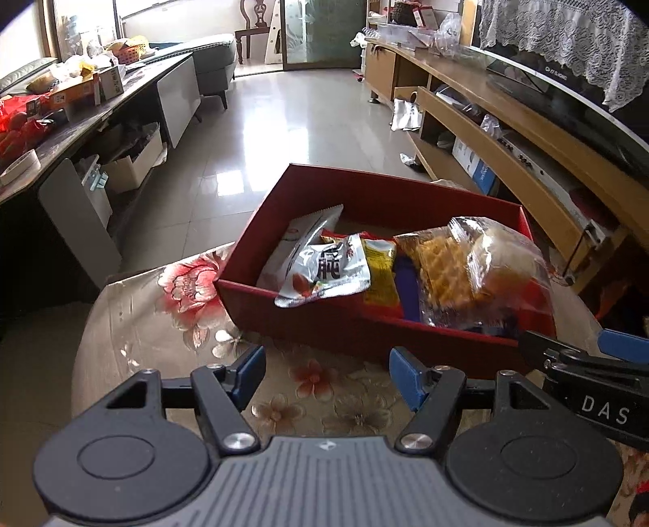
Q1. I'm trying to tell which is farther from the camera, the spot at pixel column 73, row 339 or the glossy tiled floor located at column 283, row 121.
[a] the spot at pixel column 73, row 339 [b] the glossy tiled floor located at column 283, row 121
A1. [b]

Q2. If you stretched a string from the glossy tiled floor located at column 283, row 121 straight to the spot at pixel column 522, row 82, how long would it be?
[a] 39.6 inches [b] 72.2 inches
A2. [a]

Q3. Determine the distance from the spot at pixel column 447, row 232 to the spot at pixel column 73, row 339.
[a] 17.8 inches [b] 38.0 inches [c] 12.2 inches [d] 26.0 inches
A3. [d]

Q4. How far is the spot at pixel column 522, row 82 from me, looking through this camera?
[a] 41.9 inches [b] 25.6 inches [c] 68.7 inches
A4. [b]

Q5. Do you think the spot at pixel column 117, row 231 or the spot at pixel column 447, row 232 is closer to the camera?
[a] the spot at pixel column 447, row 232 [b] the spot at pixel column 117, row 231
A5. [a]

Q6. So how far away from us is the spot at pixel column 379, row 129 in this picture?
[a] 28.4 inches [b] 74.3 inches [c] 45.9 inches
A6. [c]

